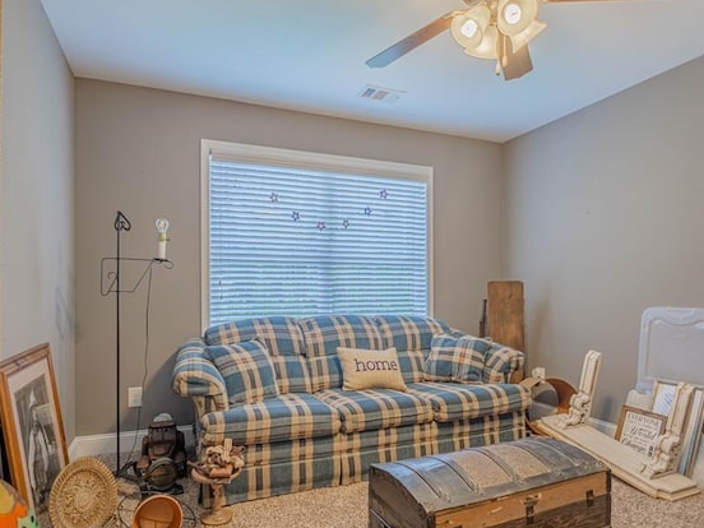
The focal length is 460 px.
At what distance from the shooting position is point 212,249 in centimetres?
350

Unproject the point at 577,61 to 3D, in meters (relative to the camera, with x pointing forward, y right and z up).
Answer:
(2.92, 1.40, 1.26)

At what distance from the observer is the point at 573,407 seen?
128 inches

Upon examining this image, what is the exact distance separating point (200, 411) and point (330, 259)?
1772 millimetres

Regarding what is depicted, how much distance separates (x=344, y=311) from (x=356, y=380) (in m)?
0.90

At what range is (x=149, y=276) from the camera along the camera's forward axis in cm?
329

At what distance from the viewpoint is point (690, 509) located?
7.74 ft

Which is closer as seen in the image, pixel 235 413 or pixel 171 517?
pixel 171 517

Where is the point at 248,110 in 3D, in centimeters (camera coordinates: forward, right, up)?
(360, -81, 119)

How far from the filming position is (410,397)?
2872 mm

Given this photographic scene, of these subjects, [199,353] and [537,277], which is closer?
[199,353]

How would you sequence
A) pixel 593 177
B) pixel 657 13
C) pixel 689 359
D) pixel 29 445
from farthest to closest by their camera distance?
pixel 593 177
pixel 689 359
pixel 657 13
pixel 29 445

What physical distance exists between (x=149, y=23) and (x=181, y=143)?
3.33ft

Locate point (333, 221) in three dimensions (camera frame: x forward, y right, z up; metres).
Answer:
(3.93, -0.16, 0.36)

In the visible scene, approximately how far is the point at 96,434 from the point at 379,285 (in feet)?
7.90

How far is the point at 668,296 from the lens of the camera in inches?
121

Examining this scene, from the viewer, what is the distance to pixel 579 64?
2959mm

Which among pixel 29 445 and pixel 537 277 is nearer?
pixel 29 445

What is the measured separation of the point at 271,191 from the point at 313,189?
14.1 inches

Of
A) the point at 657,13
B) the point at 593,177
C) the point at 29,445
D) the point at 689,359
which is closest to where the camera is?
the point at 29,445

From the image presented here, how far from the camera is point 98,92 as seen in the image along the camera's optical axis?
10.4 feet

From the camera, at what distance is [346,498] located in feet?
8.15

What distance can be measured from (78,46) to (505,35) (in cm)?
241
